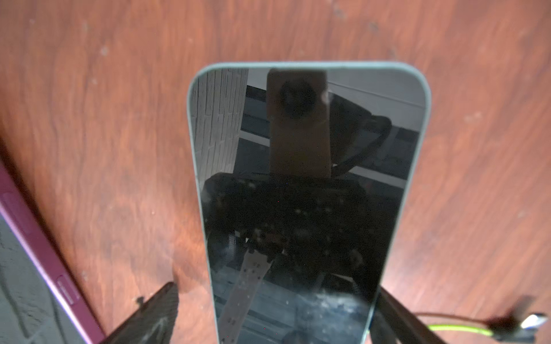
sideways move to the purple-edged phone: left 0.126 m
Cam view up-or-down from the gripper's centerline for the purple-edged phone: down
